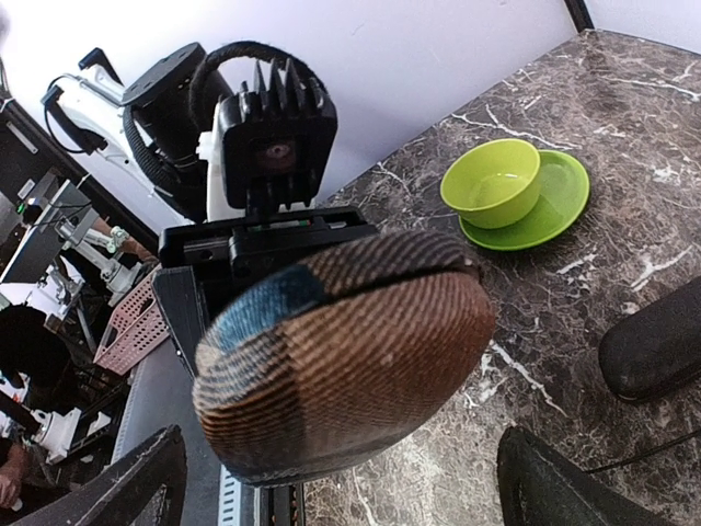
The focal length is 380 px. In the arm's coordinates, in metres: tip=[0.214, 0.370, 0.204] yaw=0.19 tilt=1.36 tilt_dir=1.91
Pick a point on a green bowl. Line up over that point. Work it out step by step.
Green bowl: at (490, 185)
Where the gripper would land: (505, 521)
Error right in the image ≈ 0.088 m (as if seen from straight overhead; perspective puts the point's pixel left of the landing spot)
Error up in the image ≈ 0.325 m
Image right, in the arm's axes = (cos(yaw), sin(yaw)) = (cos(0.19), sin(0.19)) = (0.982, 0.189)
Image up, in the arm's axes = (-sin(yaw), cos(yaw)) = (-0.189, 0.982)
Move = error right · image right + error up · image up = 0.088 · (0.982, 0.189) + 0.325 · (-0.189, 0.982) = (0.025, 0.336) m
New position = tip + move = (0.214, 0.370) + (0.025, 0.336) = (0.239, 0.706) m
Distance to move = √(0.025² + 0.336²) = 0.337 m
Lined up before moving (within 0.02 m)? 0.337 ≥ 0.02, so no
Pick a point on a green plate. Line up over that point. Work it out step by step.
Green plate: at (561, 203)
Where the gripper would land: (505, 521)
Error right in the image ≈ 0.143 m
Error up in the image ≈ 0.255 m
Image right, in the arm's axes = (cos(yaw), sin(yaw)) = (cos(0.19), sin(0.19)) = (0.982, 0.189)
Image up, in the arm's axes = (-sin(yaw), cos(yaw)) = (-0.189, 0.982)
Move = error right · image right + error up · image up = 0.143 · (0.982, 0.189) + 0.255 · (-0.189, 0.982) = (0.092, 0.277) m
New position = tip + move = (0.214, 0.370) + (0.092, 0.277) = (0.306, 0.647) m
Distance to move = √(0.092² + 0.277²) = 0.292 m
Lined up before moving (within 0.02 m)? 0.292 ≥ 0.02, so no
